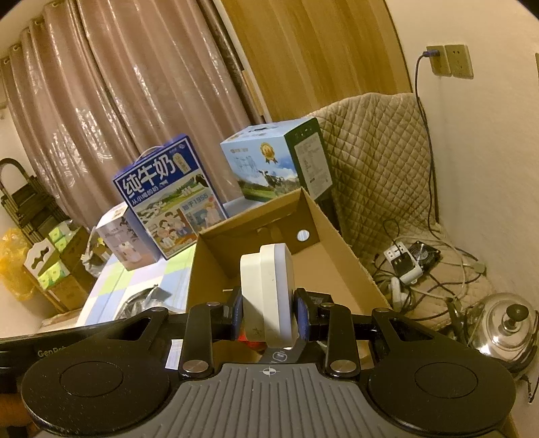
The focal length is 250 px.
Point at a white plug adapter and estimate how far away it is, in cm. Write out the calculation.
Location: (270, 293)
Endpoints: (264, 245), (272, 347)
Size in pixels = sqrt((272 - 264)^2 + (347 - 245)^2) = 102 px
Actual size ≈ 5.5 cm
Distance from the camera = focal length * actual size / size in pixels = 250 * 5.5 / 102 = 13.5 cm
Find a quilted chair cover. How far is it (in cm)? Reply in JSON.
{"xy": [371, 162], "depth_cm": 73.3}
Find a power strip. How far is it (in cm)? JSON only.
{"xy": [404, 263], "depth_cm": 69.6}
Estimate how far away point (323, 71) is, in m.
0.638
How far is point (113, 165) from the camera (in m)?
1.523
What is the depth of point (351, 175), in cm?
74.0
